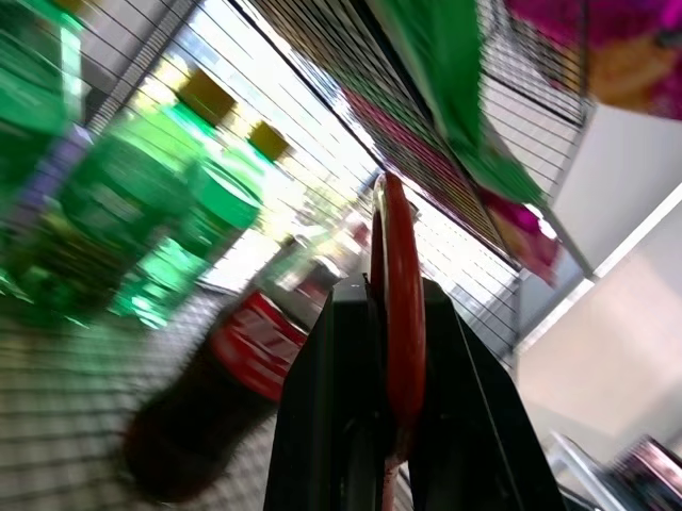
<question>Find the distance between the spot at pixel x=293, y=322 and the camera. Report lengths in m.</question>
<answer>0.18 metres</answer>
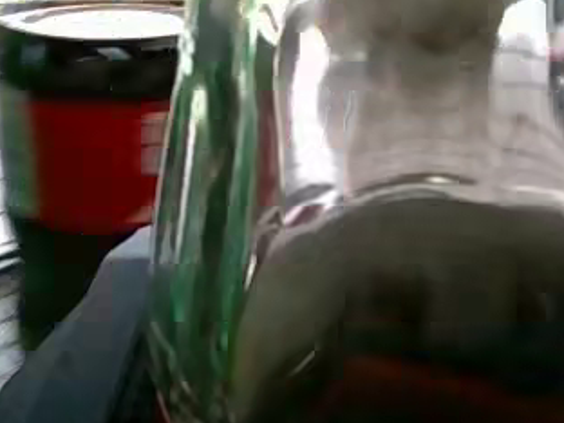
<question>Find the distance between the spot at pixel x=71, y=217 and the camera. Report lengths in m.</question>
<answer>0.16 metres</answer>
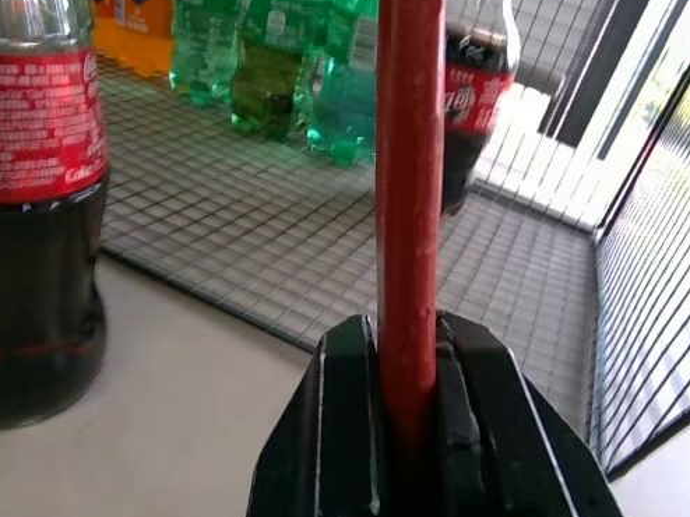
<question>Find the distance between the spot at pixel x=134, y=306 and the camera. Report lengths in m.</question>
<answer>0.22 metres</answer>
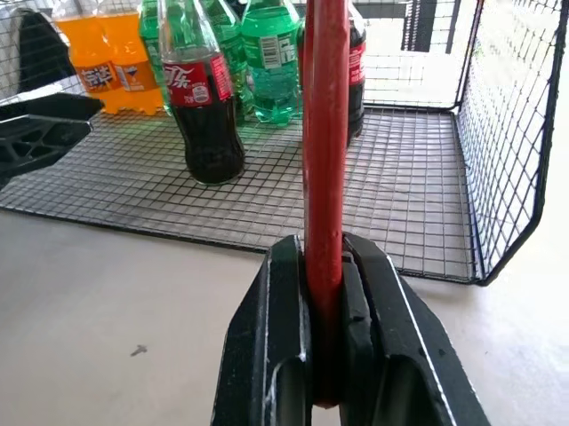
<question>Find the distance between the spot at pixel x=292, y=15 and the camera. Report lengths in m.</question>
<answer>0.33 metres</answer>
